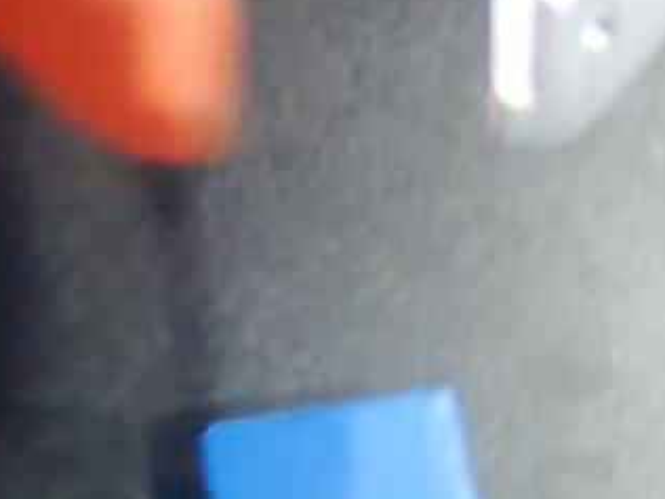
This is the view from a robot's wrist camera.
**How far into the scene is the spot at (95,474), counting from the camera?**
approximately 19.4 centimetres

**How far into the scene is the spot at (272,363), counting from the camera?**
approximately 19.9 centimetres

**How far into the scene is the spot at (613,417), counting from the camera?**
approximately 19.3 centimetres

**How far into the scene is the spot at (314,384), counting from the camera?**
approximately 19.8 centimetres

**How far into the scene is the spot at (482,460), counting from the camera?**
approximately 19.2 centimetres

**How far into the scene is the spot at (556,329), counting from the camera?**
approximately 19.9 centimetres

